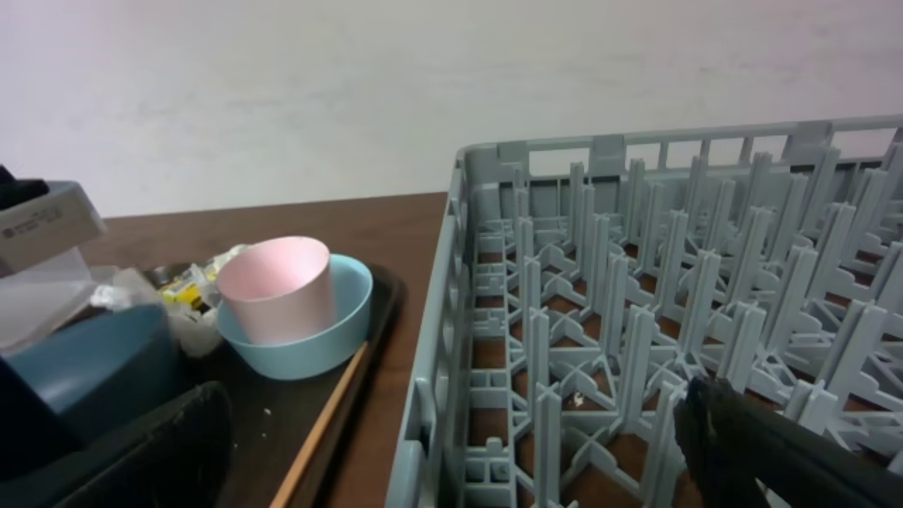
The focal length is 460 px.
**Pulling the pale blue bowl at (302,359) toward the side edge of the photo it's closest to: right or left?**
left

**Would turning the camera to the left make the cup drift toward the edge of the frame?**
no

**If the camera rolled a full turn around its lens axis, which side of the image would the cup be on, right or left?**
left

